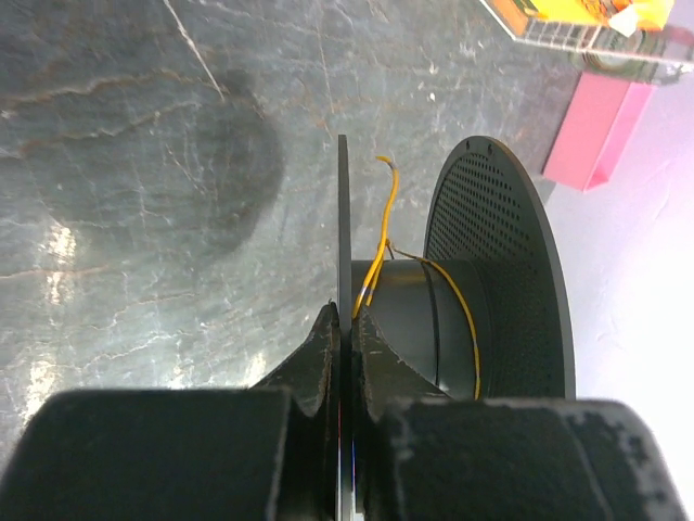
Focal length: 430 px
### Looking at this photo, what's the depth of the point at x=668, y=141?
71.4 centimetres

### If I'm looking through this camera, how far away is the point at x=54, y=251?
21.5 centimetres

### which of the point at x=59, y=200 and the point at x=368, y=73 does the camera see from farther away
The point at x=368, y=73

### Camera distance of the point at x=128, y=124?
21.3 centimetres

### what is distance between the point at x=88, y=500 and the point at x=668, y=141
90.7 centimetres

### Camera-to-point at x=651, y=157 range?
72.9 centimetres

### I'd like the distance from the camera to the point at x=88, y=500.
2.9 centimetres

